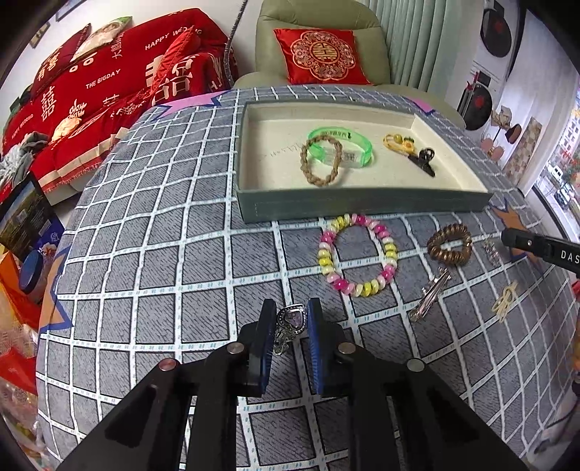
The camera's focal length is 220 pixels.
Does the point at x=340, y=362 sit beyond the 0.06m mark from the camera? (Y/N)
Y
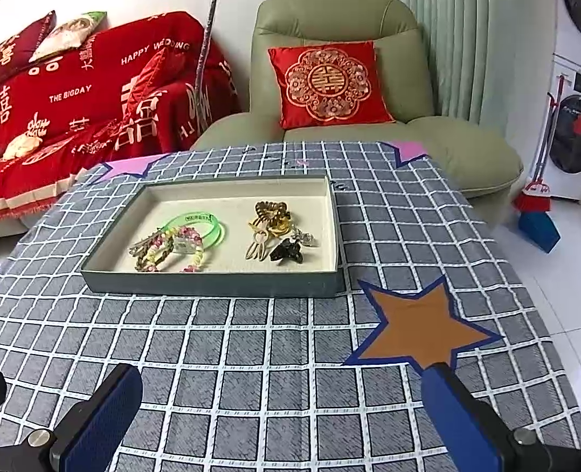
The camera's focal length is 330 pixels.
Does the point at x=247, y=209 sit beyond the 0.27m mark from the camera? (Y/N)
Y
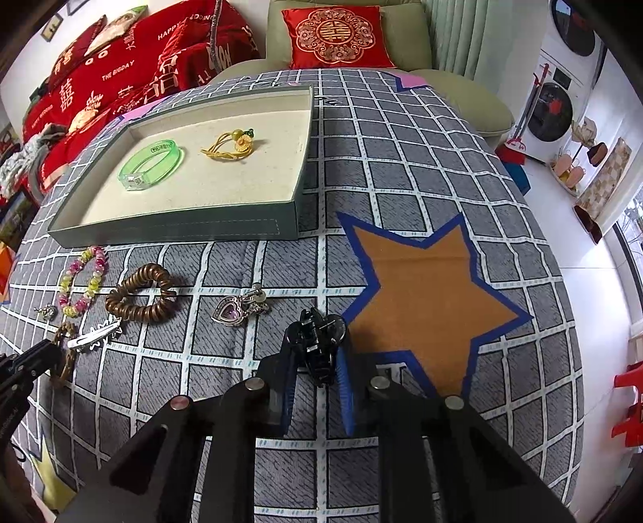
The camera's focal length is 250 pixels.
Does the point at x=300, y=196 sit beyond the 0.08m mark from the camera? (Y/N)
Y
